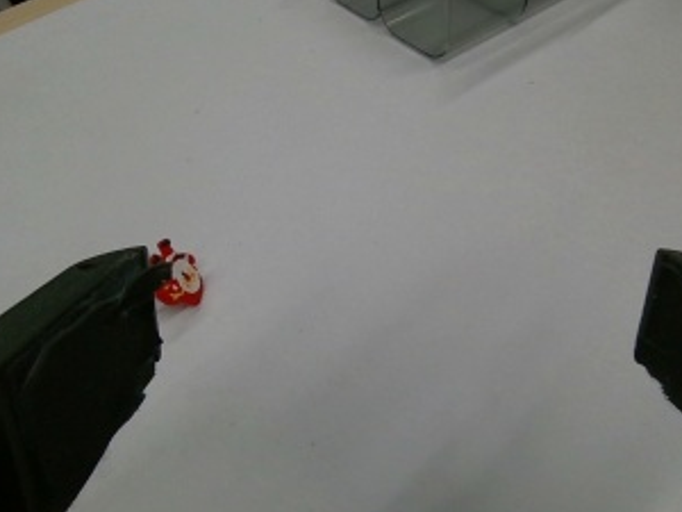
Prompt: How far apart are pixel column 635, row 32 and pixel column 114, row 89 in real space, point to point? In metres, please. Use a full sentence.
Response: In the real scene, pixel column 635, row 32 and pixel column 114, row 89 are separated by 0.304 m, point to point.

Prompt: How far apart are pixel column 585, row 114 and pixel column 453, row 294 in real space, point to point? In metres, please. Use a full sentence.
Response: In the real scene, pixel column 585, row 114 and pixel column 453, row 294 are separated by 0.124 m, point to point.

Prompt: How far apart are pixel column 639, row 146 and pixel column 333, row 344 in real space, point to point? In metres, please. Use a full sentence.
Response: In the real scene, pixel column 639, row 146 and pixel column 333, row 344 are separated by 0.166 m, point to point.

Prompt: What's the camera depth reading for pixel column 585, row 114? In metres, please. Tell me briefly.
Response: The depth of pixel column 585, row 114 is 0.236 m.

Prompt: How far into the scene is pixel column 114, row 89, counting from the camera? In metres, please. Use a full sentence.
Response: In this image, the depth of pixel column 114, row 89 is roughly 0.302 m.

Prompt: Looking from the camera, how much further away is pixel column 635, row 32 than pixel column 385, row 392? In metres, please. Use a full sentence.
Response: The depth gap between pixel column 385, row 392 and the farther pixel column 635, row 32 is 0.104 m.

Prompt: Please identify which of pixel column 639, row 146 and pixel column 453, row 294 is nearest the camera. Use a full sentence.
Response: Pixel column 639, row 146 and pixel column 453, row 294 differ in depth, and the closer of them is pixel column 453, row 294.

